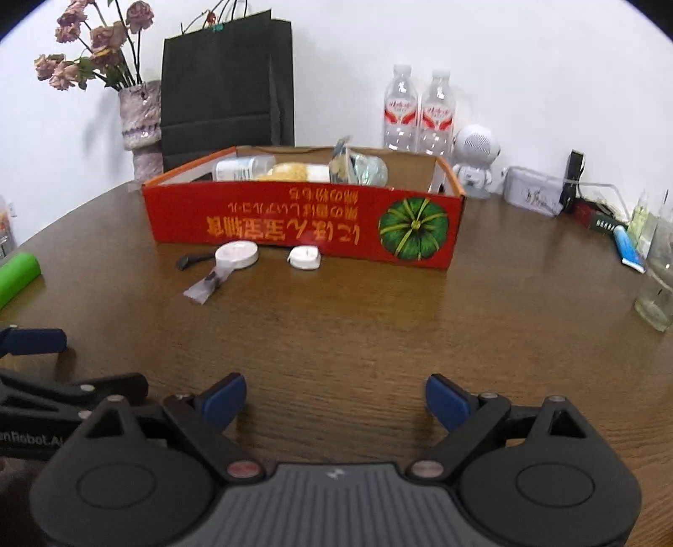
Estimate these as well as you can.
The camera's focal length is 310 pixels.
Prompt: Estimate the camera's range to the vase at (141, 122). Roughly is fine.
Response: 47cm

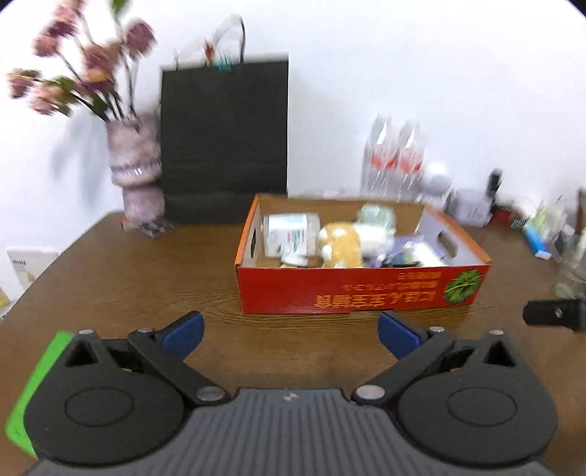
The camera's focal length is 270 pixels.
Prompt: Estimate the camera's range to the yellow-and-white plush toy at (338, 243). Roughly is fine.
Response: 38cm

